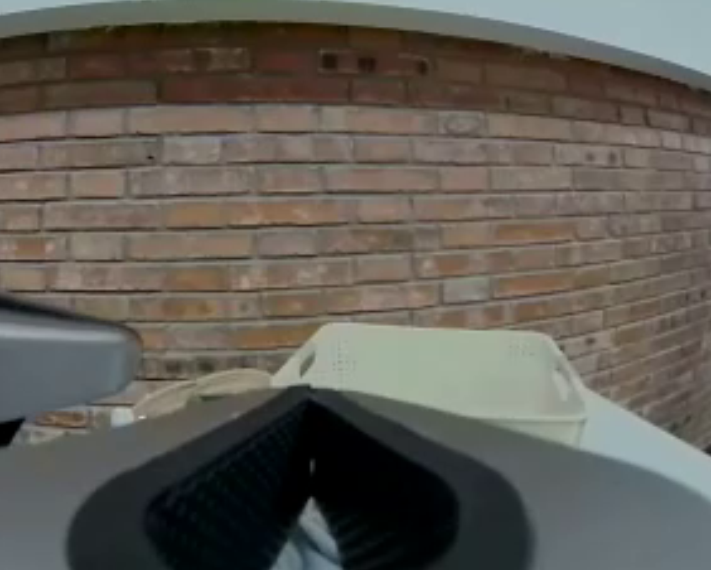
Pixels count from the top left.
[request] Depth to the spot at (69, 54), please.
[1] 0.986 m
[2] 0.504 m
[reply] [2]
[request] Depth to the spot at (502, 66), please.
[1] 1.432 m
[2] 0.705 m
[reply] [2]
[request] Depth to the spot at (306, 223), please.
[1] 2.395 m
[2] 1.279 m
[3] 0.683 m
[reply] [3]
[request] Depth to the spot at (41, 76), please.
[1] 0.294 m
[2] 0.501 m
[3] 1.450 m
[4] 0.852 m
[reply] [2]
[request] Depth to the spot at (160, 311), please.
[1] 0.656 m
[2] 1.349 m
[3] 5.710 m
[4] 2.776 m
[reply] [1]
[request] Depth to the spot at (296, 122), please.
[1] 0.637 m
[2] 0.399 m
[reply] [1]
